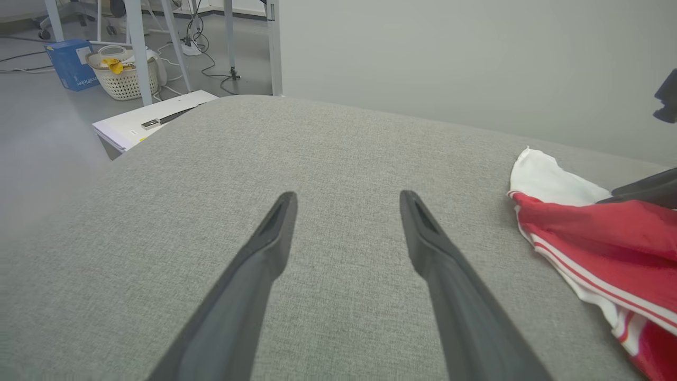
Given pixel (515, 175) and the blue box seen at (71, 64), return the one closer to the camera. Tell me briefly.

Closer: pixel (515, 175)

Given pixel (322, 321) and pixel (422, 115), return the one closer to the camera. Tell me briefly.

Closer: pixel (322, 321)

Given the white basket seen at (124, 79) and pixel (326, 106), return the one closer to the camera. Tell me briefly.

Closer: pixel (326, 106)

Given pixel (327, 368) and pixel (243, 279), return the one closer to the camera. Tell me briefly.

Closer: pixel (243, 279)

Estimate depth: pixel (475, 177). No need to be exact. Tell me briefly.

Close to 27 cm.

